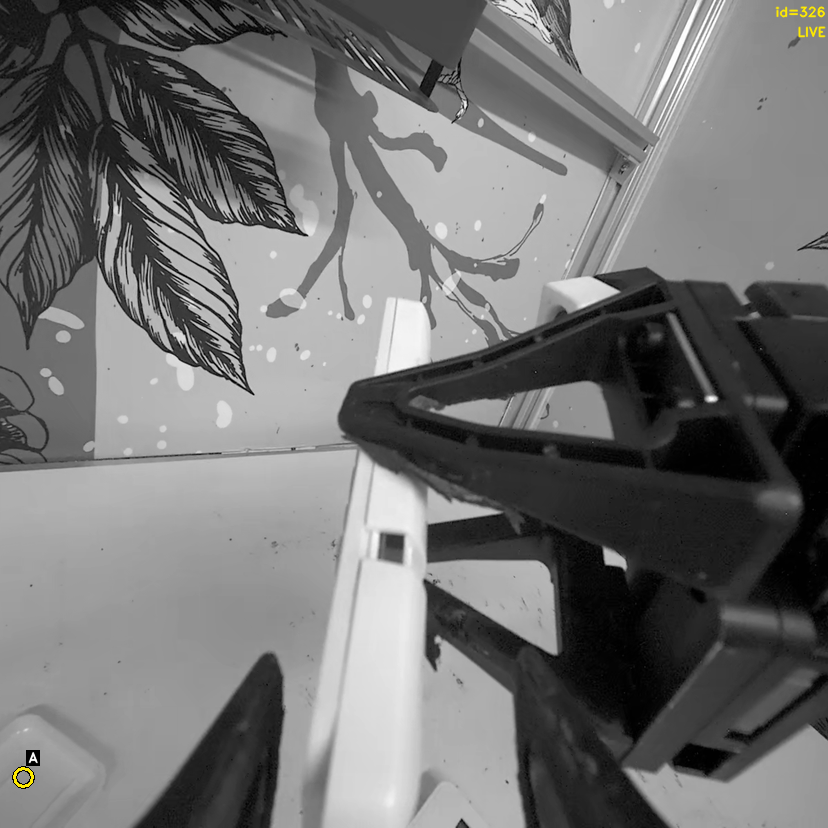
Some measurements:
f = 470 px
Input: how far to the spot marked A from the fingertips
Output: roughly 235 mm
